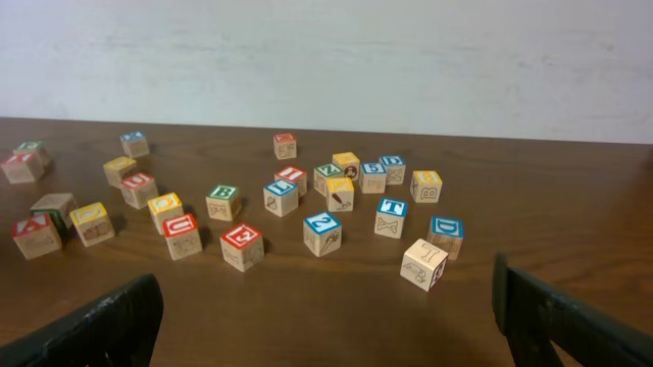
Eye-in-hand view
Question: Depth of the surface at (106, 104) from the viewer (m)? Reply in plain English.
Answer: The camera sees the surface at (106, 104) at a depth of 0.622 m.

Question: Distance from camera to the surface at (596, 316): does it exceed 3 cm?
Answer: yes

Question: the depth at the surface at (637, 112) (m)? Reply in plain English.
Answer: The range from the camera to the surface at (637, 112) is 0.574 m.

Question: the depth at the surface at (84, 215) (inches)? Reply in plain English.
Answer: The range from the camera to the surface at (84, 215) is 13.4 in.

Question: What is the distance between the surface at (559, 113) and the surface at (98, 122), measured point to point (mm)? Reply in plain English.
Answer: A straight line from the surface at (559, 113) to the surface at (98, 122) would be 853 mm long.

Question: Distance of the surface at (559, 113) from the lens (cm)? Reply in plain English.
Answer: The distance between the lens and the surface at (559, 113) is 58.2 cm.

